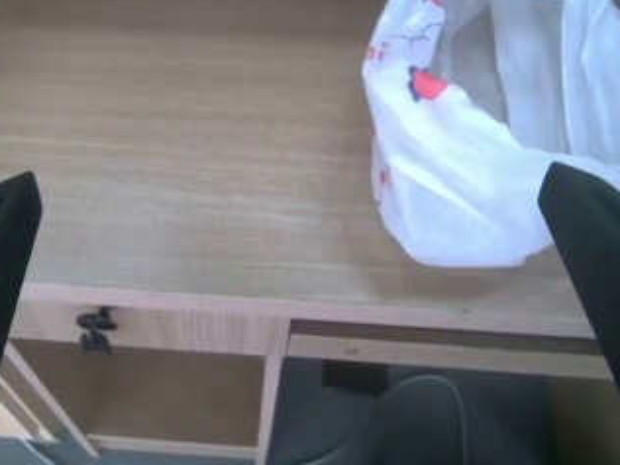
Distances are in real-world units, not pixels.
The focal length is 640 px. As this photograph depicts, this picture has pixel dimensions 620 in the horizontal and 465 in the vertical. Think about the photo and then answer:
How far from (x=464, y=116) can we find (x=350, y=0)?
0.884ft

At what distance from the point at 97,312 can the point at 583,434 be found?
812mm

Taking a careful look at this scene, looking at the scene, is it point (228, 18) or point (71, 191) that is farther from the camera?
point (228, 18)

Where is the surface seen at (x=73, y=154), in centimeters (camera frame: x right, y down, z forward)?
(-17.8, -5.9, 46.3)

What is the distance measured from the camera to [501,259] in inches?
16.58

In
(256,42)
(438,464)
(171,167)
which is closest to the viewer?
(171,167)

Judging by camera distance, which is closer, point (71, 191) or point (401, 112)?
point (401, 112)

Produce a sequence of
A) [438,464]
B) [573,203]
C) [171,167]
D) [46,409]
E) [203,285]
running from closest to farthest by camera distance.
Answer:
[573,203], [203,285], [171,167], [46,409], [438,464]

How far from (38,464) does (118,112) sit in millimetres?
721

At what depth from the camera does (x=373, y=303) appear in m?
0.430

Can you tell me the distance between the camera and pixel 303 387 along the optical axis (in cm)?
107.2

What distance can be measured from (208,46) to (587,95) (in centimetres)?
29.5

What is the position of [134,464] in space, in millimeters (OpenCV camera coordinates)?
(-276, 363, 987)

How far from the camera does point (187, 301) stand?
1.378ft

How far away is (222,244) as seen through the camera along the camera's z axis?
1.440ft

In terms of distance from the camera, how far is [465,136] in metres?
0.377

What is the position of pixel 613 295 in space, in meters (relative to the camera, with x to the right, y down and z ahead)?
(0.048, 0.010, 0.110)

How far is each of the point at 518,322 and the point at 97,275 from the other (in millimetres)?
281

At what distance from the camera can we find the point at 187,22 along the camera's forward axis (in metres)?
0.554

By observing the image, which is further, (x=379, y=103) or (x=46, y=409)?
(x=46, y=409)

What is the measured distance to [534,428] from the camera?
3.542ft

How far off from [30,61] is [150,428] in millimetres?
580

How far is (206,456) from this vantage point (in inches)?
39.51
